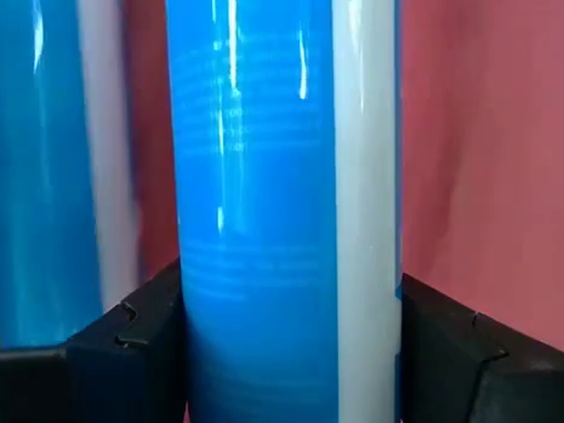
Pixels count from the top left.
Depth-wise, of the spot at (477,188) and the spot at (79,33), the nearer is the spot at (79,33).
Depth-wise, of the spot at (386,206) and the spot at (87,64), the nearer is the spot at (386,206).
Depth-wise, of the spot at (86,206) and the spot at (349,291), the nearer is the spot at (349,291).
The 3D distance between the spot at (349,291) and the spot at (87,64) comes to 96 millimeters.
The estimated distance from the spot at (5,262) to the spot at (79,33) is 70 millimeters.
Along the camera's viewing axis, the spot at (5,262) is 111 millimeters out.
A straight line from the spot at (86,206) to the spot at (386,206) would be 85 millimeters long.
